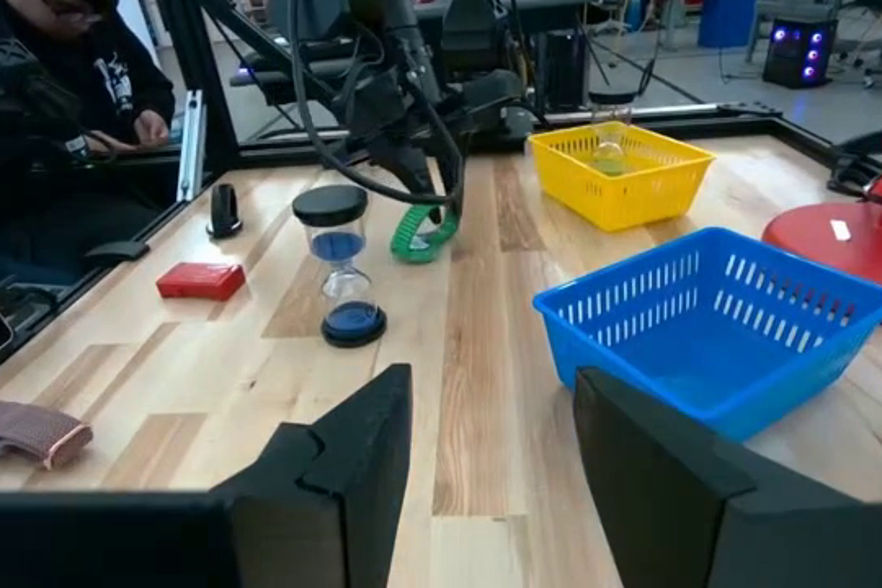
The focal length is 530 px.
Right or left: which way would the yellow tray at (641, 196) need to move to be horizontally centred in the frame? left
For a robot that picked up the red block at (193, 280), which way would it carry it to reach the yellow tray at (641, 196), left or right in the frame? right
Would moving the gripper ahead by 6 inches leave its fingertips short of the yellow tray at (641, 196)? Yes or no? yes
